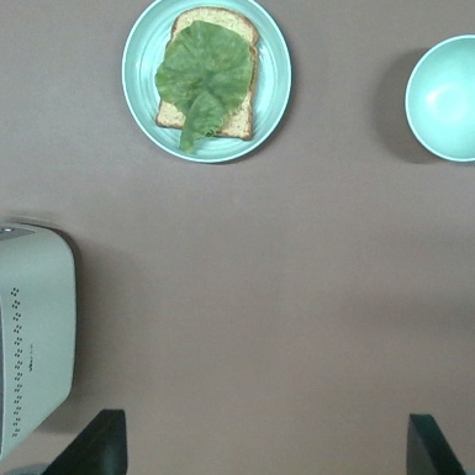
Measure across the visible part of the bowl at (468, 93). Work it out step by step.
Real size ≈ 13.7 cm
Opposite edges: (466, 35), (466, 161)
Apparent size = 161 − 35 = 126 px
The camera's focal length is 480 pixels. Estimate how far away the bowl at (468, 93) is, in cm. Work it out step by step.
Depth = focal length × real size ÷ apparent size = 480 × 13.7 ÷ 126 = 52.2 cm
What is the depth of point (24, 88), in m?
0.589
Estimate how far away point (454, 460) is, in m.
0.121
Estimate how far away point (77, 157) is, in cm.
60.3
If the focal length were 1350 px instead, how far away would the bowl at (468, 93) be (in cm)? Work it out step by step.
Depth = focal length × real size ÷ apparent size = 1350 × 13.7 ÷ 126 = 146.8 cm
